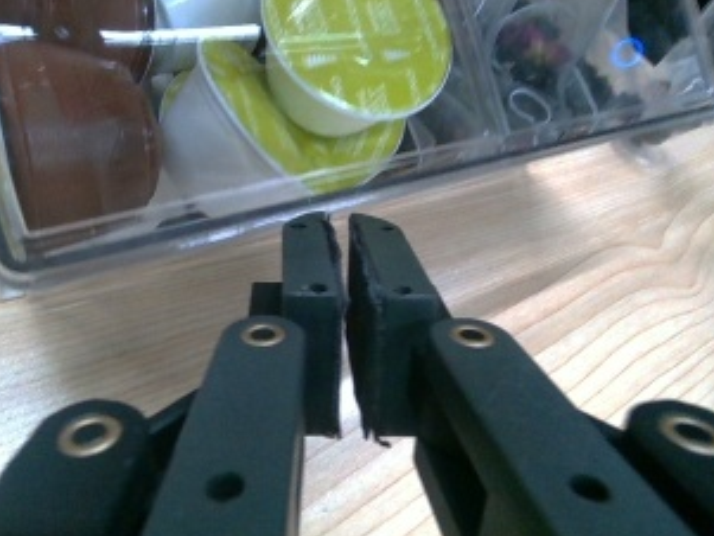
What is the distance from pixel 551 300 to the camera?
24.1cm

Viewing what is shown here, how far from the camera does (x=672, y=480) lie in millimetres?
56

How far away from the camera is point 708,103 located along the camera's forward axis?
0.220 metres

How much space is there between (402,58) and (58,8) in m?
0.085

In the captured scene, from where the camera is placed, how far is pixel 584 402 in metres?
0.215

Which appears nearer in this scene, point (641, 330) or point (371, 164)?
point (371, 164)

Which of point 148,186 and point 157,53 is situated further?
point 157,53

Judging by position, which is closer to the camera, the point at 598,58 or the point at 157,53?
the point at 157,53

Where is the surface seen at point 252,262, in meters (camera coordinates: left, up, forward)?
(0.040, 0.002, 0.194)

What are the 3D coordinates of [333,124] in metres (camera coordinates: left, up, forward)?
(0.006, 0.036, 0.131)

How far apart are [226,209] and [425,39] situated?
77 mm

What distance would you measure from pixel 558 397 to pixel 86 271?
79 mm

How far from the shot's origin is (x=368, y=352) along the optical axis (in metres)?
0.089

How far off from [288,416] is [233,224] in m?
0.054

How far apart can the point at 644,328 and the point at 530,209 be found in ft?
0.248

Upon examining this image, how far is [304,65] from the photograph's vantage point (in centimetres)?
12.5

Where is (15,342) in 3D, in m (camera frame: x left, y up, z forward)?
(0.104, -0.023, 0.146)

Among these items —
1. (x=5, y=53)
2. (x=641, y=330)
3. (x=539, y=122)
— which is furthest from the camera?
(x=641, y=330)

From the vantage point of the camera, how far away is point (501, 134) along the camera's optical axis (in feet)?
0.652

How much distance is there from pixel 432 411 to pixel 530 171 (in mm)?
239

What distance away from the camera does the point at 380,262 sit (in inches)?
3.81

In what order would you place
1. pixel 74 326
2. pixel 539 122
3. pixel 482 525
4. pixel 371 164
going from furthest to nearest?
1. pixel 539 122
2. pixel 74 326
3. pixel 371 164
4. pixel 482 525

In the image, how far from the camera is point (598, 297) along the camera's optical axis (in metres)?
0.253
